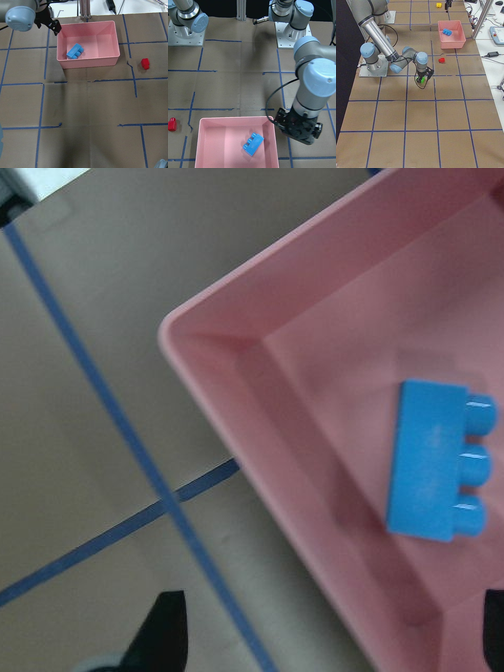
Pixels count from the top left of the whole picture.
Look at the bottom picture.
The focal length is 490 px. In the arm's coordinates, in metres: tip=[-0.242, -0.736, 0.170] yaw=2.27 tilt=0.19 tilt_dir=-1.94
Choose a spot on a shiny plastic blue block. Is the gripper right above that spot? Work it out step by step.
Shiny plastic blue block: at (429, 473)
Spot straight below the gripper: (343, 519)
Error right in the image ≈ 0.052 m
Error up in the image ≈ 0.032 m
Image right, in the arm's axes = (cos(yaw), sin(yaw)) = (cos(2.27), sin(2.27)) = (-0.644, 0.765)
Image up, in the arm's axes = (-sin(yaw), cos(yaw)) = (-0.765, -0.644)
Move = error right · image right + error up · image up = 0.052 · (-0.644, 0.765) + 0.032 · (-0.765, -0.644) = (-0.058, 0.019) m
New position = tip + move = (-0.242, -0.736) + (-0.058, 0.019) = (-0.300, -0.717) m
Distance to move = √((-0.058)² + 0.019²) = 0.061 m
Lined up (within 0.02 m)? 0.061 ≥ 0.02, so no
